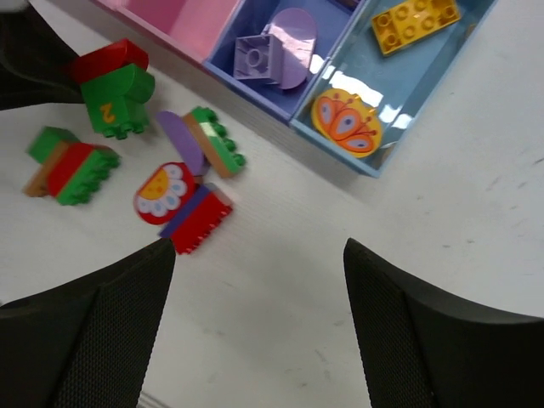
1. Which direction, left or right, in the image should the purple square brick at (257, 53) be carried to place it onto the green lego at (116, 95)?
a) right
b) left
b) left
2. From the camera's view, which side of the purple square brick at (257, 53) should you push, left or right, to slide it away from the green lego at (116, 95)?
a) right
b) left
b) left
